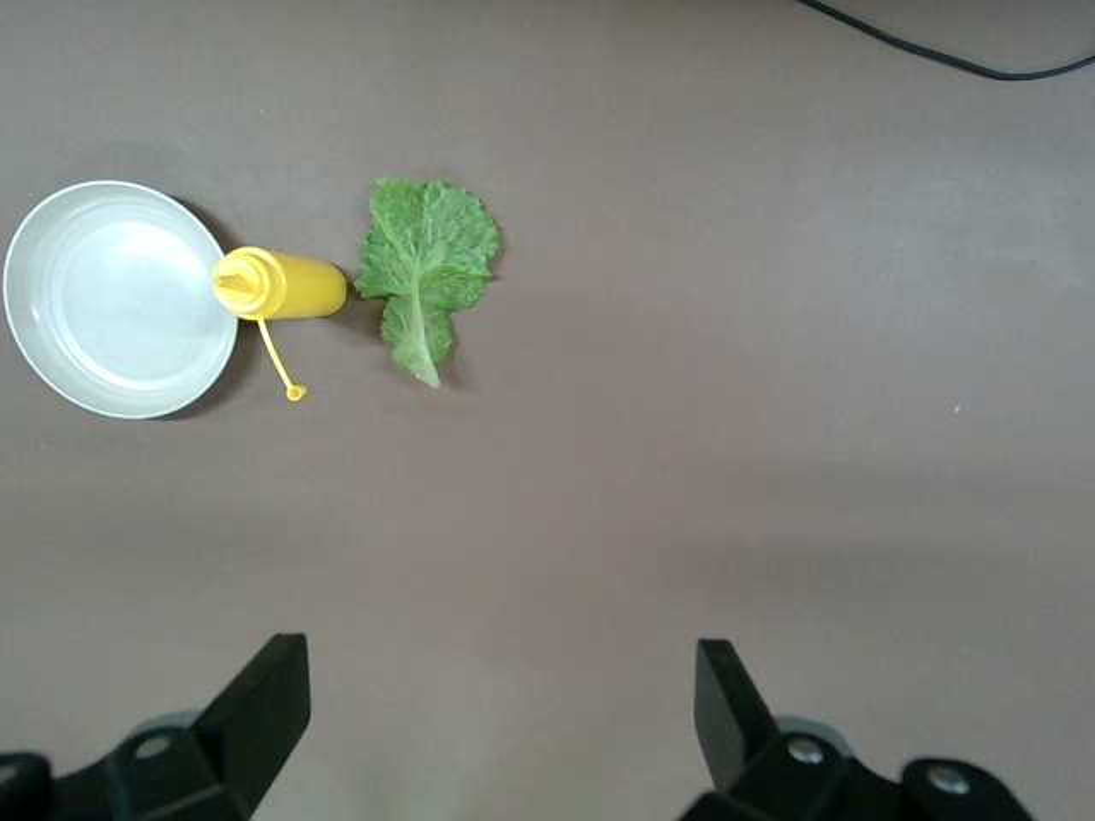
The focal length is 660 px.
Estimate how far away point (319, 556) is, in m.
0.62
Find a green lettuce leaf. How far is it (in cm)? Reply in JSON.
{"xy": [425, 257], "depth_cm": 54.9}
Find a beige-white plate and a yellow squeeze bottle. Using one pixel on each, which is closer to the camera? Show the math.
Beige-white plate: pixel (115, 300), depth ≈ 57.3 cm
Yellow squeeze bottle: pixel (281, 283), depth ≈ 44.0 cm
Comparison: 44.0 < 57.3
Closer: yellow squeeze bottle
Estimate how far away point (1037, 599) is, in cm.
60.7
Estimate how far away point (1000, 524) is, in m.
0.60
